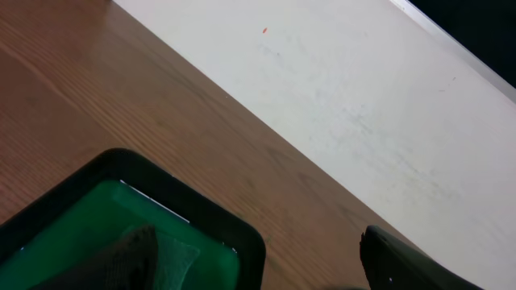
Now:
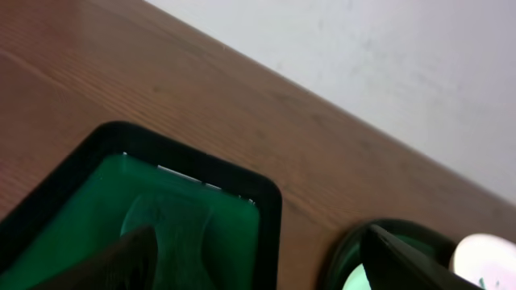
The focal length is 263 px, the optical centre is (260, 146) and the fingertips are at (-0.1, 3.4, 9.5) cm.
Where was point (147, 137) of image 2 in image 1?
[148, 169]
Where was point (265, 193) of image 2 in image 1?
[248, 244]
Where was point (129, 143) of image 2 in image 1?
[128, 172]
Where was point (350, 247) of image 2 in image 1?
out of view
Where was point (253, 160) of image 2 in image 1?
[239, 208]
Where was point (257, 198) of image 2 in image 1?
[240, 248]
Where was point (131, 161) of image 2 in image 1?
[125, 189]
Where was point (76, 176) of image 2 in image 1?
[71, 196]
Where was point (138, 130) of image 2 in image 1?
[141, 161]
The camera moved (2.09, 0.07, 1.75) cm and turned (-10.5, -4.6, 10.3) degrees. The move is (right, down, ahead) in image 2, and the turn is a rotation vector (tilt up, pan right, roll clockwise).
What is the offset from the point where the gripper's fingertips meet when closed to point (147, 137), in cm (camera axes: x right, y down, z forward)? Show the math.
Match in image 1: (148, 169)
Lens distortion: small
Without the rotation = (148, 169) rotated by (10.5, 4.6, -10.3) degrees = (174, 138)
Shift in x = 174 − 147 = 27 px
Pixels from centre = 174 − 260 = -86 px
Depth = (focal length × move right − pixels from centre × move ahead) / shift = (263 × 2.09 − (-86) × 1.75) / 27 = (549.67 − (-150.5)) / 27 = 700.17 / 27 = 25.9 cm
Right of the camera = (x − centre x) × depth / focal length = (147 − 260) × 25.9 / 263 = -11.1 cm
Down from the camera = (y − centre y) × depth / focal length = (137 − 146) × 25.9 / 263 = -0.9 cm
Offset = (right, down, depth) − fingertips = (-11.1, -0.9, 25.9) − (-0.1, 3.4, 9.5) = (-11.0, -4.3, 16.4) cm
Would closing now pinch that exact spot? no
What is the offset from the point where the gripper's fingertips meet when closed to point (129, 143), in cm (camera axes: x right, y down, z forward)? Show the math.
Match in image 1: (128, 172)
Lens distortion: small
Without the rotation = (128, 172) rotated by (10.5, 4.6, -10.3) degrees = (157, 144)
Shift in x = 157 − 129 = 28 px
Pixels from centre = 157 − 260 = -103 px
Depth = (focal length × move right − pixels from centre × move ahead) / shift = (263 × 2.09 − (-103) × 1.75) / 28 = (549.67 − (-180.25)) / 28 = 729.92 / 28 = 26.1 cm
Right of the camera = (x − centre x) × depth / focal length = (129 − 260) × 26.1 / 263 = -13.0 cm
Down from the camera = (y − centre y) × depth / focal length = (143 − 146) × 26.1 / 263 = -0.3 cm
Offset = (right, down, depth) − fingertips = (-13.0, -0.3, 26.1) − (-0.1, 3.4, 9.5) = (-12.9, -3.7, 16.6) cm
Would closing now pinch that exact spot? no
